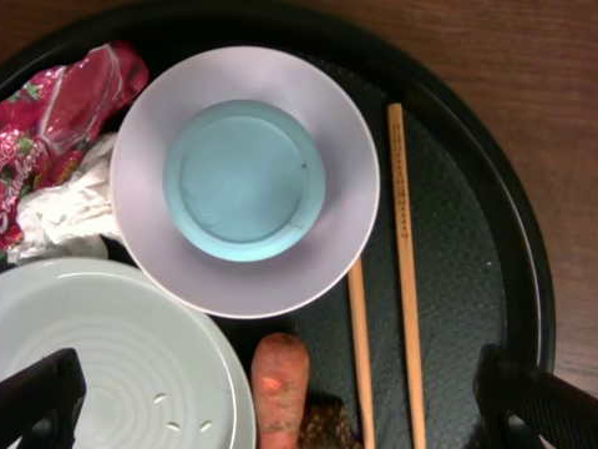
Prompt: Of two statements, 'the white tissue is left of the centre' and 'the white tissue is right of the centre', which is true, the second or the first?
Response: the first

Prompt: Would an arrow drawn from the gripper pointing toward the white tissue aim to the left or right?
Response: left

